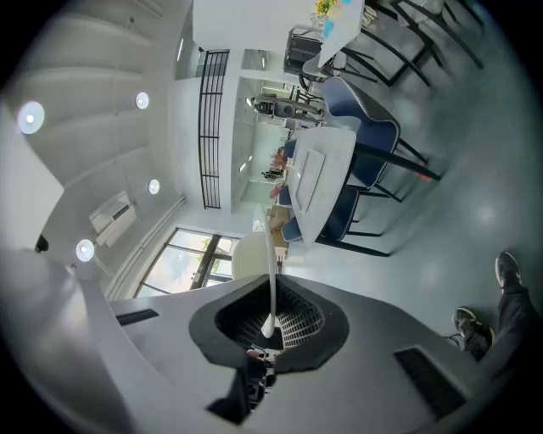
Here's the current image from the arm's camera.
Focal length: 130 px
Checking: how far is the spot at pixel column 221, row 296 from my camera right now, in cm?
approx. 7 centimeters
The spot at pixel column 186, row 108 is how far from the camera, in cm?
approx. 320 centimeters
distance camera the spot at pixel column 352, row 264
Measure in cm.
approx. 117 centimeters
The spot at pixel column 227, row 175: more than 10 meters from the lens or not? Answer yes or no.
no
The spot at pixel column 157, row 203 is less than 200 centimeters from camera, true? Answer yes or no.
no
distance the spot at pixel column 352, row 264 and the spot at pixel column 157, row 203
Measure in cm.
approx. 633 centimeters
